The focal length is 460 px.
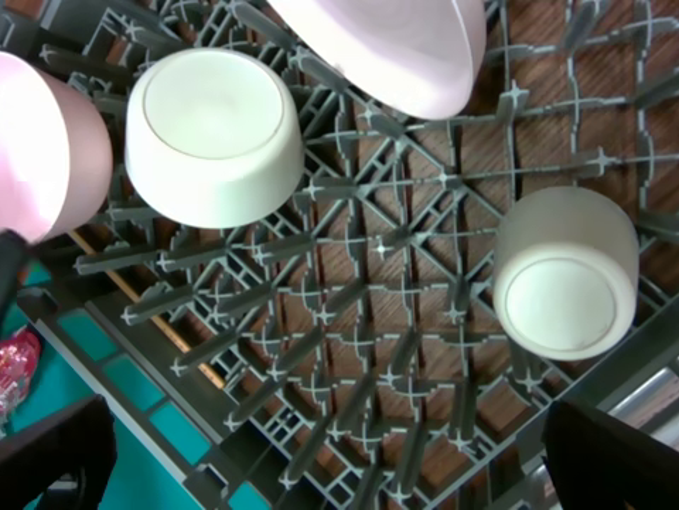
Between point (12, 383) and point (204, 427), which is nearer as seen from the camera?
point (204, 427)

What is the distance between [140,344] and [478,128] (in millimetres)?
262

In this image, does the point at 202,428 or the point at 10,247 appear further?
the point at 202,428

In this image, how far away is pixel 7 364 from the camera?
1.493ft

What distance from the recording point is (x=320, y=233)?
29.8cm

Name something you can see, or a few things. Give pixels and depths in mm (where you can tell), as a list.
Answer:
- upturned bowl (214, 135)
- small cup (566, 276)
- white bowl (16, 142): 283 mm
- red wrapper (3, 371): 460 mm

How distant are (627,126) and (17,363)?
0.55m

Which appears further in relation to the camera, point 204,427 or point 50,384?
point 50,384

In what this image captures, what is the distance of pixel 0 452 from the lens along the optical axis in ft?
0.22

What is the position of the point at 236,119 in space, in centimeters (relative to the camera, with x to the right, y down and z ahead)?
(-4.4, -5.8, 19.7)

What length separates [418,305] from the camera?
286 mm

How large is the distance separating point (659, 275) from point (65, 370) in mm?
514

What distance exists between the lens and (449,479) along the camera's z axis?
286 millimetres

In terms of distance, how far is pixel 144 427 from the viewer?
0.25 meters

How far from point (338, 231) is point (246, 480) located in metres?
0.17

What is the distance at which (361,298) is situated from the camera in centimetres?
29.0

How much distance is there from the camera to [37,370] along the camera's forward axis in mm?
475

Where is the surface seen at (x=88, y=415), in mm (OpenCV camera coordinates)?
(-48, 30, 85)
